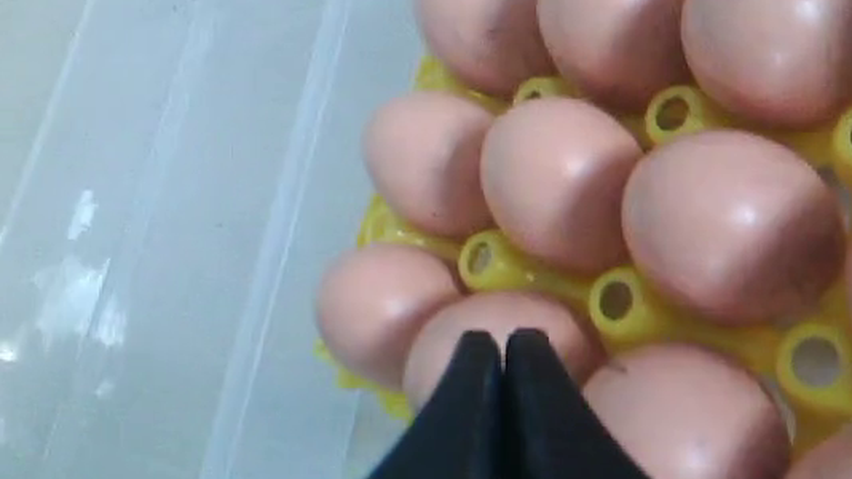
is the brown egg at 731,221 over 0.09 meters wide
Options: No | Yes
No
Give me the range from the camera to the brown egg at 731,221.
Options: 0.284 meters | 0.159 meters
0.159 meters
